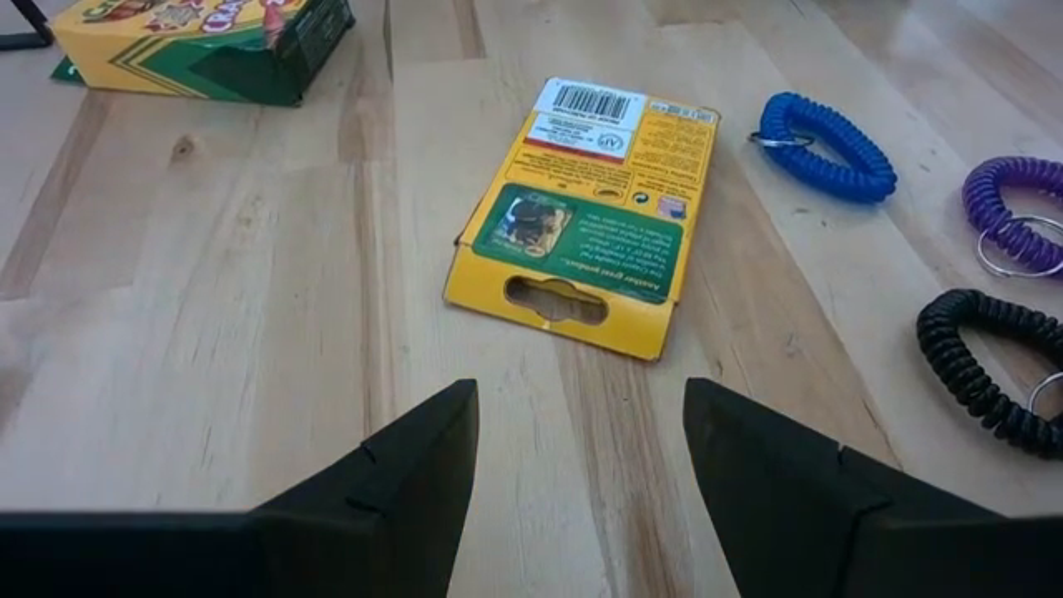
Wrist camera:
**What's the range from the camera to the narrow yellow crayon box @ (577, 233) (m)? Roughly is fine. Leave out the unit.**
0.17

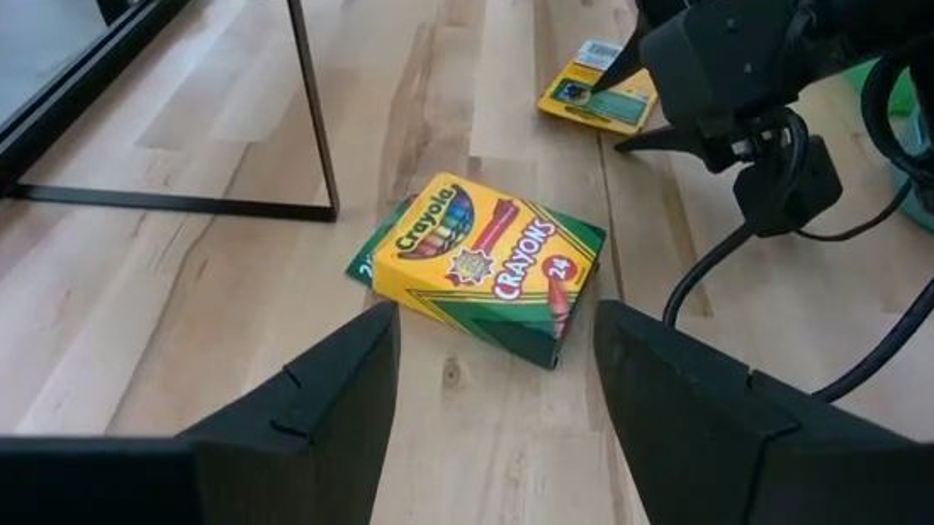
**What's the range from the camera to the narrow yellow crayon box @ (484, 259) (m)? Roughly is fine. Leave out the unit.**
0.26

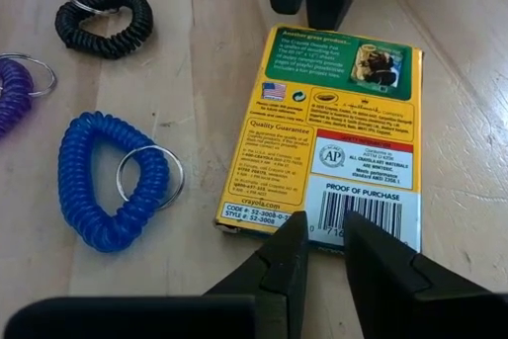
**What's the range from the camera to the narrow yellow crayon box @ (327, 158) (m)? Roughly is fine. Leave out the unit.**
0.13

